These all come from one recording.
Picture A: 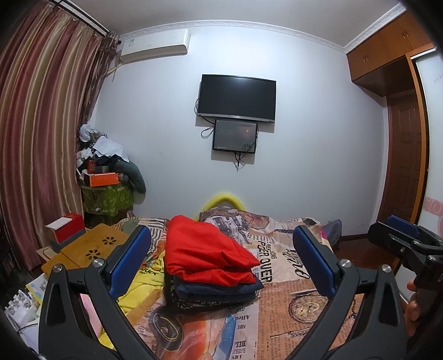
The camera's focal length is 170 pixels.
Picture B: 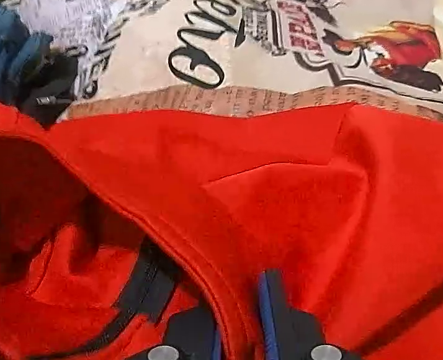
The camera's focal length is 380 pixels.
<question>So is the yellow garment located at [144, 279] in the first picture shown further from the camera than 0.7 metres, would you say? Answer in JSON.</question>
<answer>{"result": false}</answer>
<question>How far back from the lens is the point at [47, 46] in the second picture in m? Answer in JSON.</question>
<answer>{"result_m": 0.41}</answer>
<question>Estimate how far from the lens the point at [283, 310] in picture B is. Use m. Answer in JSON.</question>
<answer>{"result_m": 0.09}</answer>
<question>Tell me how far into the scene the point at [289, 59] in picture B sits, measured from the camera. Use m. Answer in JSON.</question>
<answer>{"result_m": 0.30}</answer>
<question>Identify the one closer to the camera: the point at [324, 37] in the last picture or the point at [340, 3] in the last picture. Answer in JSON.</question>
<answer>{"result": "point at [324, 37] in the last picture"}</answer>
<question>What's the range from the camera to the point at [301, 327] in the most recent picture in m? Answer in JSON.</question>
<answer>{"result_m": 0.09}</answer>
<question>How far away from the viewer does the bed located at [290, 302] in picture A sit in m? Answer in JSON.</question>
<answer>{"result_m": 0.38}</answer>
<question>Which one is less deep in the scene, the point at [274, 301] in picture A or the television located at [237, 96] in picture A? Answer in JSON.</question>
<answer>{"result": "point at [274, 301] in picture A"}</answer>
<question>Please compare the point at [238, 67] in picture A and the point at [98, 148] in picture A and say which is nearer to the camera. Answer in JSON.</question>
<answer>{"result": "point at [98, 148] in picture A"}</answer>
